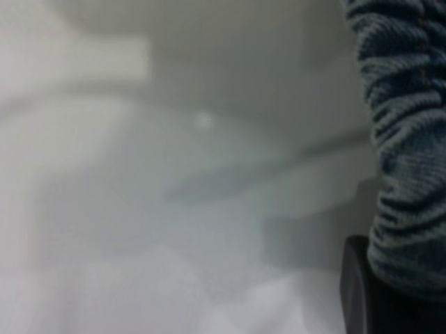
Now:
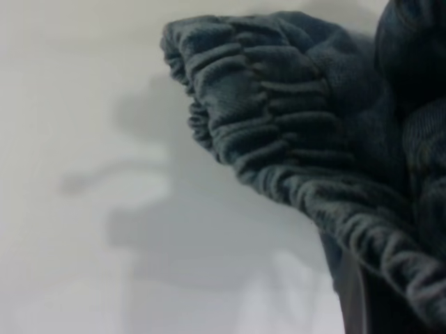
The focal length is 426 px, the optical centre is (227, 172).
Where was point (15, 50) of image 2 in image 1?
out of view
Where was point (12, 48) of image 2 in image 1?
out of view
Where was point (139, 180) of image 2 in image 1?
out of view
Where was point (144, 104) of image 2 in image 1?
out of view
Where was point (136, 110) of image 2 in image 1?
out of view
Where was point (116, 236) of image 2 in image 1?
out of view
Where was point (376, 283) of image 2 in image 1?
on the gripper
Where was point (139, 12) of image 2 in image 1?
out of view
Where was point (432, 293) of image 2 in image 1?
on the gripper
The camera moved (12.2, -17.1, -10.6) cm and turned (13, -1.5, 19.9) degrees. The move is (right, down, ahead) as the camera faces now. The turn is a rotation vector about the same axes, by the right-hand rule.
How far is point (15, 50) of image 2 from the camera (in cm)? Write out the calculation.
Match in image 1: out of view, so can't triangulate
Depth by eye ≈ 36.0 cm
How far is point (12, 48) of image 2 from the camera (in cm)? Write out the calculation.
Match in image 1: out of view, so can't triangulate
Depth by eye ≈ 36.0 cm
